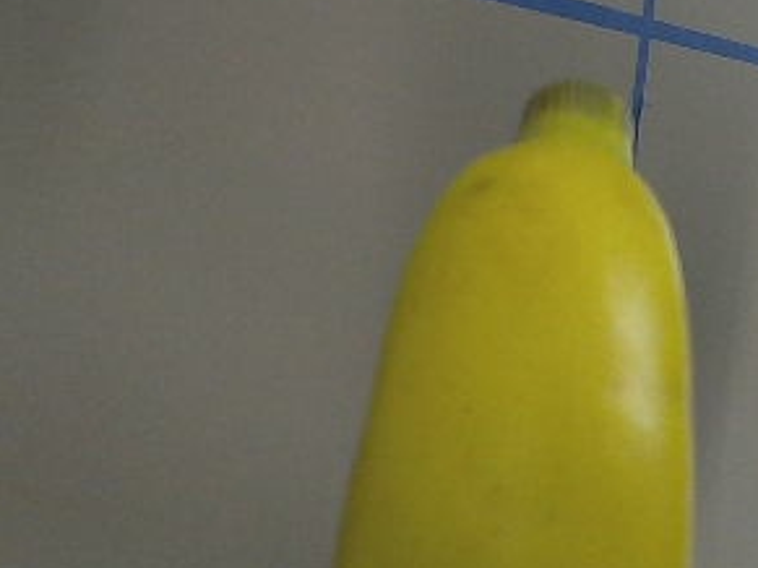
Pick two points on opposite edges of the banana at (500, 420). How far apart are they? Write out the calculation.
Real size ≈ 3.4 cm
Endpoints: (369, 409), (691, 438)
Size in pixels = √((691 − 369)² + (438 − 409)²) = 323 px
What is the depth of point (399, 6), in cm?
47.0
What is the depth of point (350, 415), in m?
0.47
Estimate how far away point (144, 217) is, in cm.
38.7
